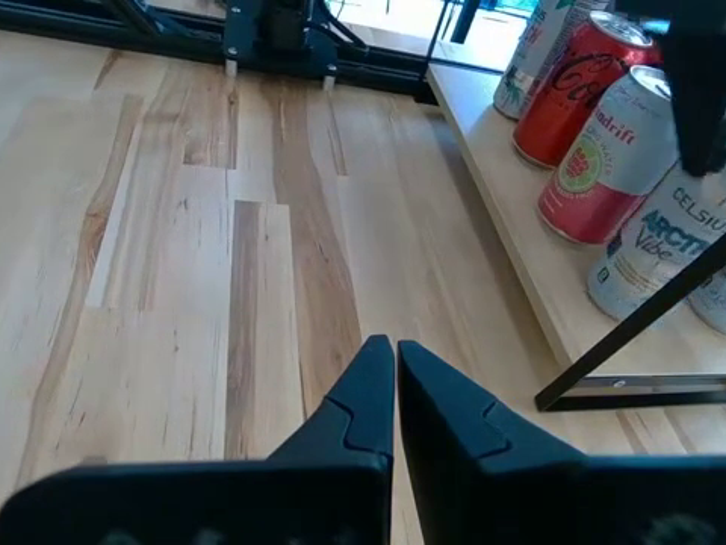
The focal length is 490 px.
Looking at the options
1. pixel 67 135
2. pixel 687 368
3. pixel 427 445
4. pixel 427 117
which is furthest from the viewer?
pixel 427 117

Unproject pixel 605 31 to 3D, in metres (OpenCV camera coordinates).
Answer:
(0.188, -0.187, 0.379)

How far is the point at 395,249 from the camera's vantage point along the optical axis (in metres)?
0.405

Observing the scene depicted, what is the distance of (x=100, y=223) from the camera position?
345mm

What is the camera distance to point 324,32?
0.568 meters

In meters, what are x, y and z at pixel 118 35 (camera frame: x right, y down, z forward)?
(-0.251, -0.243, 0.499)

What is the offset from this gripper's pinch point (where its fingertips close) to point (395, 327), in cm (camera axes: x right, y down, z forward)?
(1.3, 2.0, 24.1)

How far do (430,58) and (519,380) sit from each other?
392mm

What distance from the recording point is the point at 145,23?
493 millimetres

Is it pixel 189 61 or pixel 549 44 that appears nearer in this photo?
pixel 549 44

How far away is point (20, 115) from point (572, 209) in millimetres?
450

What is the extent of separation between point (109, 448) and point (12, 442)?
1.78 inches

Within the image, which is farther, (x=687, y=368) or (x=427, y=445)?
(x=687, y=368)

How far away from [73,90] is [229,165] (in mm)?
165

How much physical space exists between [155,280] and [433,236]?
22.7 cm

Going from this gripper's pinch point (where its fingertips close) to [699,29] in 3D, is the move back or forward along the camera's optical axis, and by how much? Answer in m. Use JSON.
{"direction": "forward", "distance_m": 0.076}

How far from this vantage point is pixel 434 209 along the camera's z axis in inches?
17.88

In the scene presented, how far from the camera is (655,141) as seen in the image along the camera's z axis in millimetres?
318

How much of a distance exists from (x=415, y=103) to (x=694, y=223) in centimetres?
36.8

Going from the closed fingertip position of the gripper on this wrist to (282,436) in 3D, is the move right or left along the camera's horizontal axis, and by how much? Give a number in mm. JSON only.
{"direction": "left", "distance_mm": 55}

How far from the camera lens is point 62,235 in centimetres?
33.1

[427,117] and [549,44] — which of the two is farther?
[427,117]

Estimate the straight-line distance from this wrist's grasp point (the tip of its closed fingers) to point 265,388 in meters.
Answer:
0.203

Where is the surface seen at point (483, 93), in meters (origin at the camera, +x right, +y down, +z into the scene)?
(0.132, -0.197, 0.540)

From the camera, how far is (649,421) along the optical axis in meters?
0.349

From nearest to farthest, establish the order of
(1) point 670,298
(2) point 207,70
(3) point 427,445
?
(3) point 427,445, (1) point 670,298, (2) point 207,70

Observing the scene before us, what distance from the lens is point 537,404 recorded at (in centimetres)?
33.4
